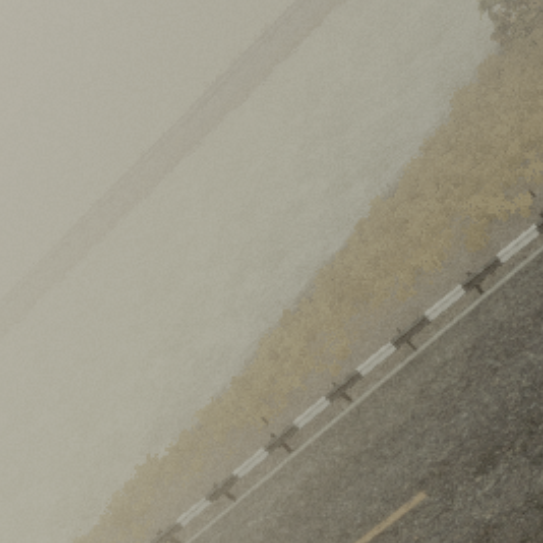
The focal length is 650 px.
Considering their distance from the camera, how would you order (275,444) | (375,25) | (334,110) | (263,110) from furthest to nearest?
(263,110) > (375,25) > (334,110) > (275,444)

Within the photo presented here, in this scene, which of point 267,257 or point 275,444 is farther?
point 267,257

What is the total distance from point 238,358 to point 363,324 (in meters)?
5.50

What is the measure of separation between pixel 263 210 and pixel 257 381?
1176 centimetres

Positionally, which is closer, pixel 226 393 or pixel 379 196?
pixel 226 393

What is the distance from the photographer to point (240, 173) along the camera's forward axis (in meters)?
33.9

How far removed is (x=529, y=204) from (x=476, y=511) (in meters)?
7.95

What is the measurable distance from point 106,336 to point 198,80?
28.7 m

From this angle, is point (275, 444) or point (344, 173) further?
point (344, 173)

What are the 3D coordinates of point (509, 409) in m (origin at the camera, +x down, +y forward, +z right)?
(2.73, 12.39, 4.63)

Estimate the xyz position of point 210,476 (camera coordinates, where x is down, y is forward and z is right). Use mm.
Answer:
(5874, 17822, -1739)

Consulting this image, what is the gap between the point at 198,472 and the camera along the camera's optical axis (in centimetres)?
1835

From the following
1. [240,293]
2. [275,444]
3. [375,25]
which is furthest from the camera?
[375,25]

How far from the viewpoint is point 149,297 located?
31.7 m

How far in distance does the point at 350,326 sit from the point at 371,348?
1.42 m

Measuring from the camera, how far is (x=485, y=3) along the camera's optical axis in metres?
21.7

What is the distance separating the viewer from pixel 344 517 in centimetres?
1324

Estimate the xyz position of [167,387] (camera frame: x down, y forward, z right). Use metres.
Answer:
(4.47, 24.23, -3.93)
